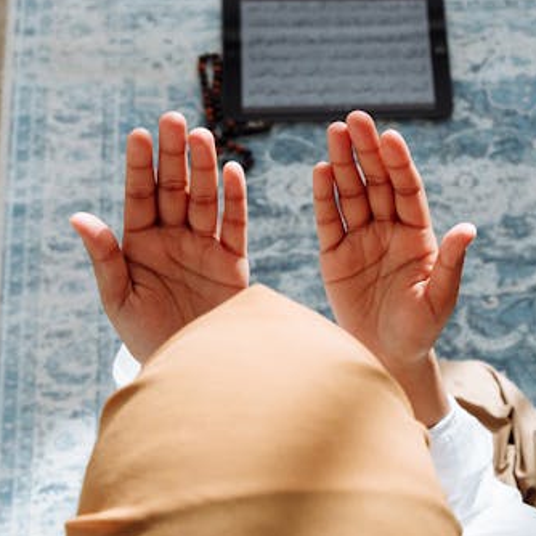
How far away from the viewer does the tablet sit?
A. 4.56 metres B. 2.10 metres
B
